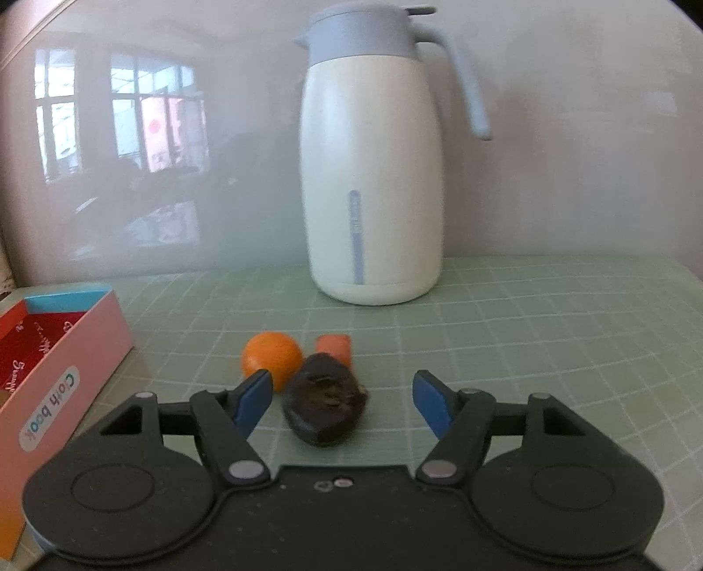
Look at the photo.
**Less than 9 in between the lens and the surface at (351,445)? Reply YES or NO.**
YES

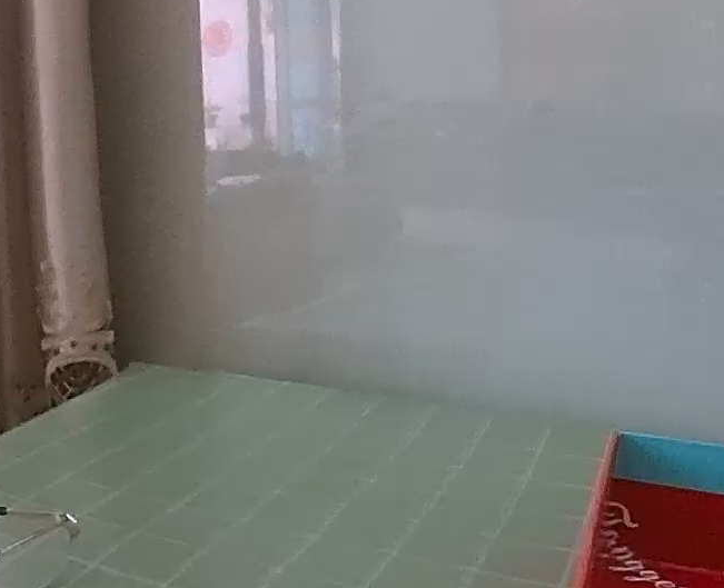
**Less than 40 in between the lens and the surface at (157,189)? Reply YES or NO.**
YES

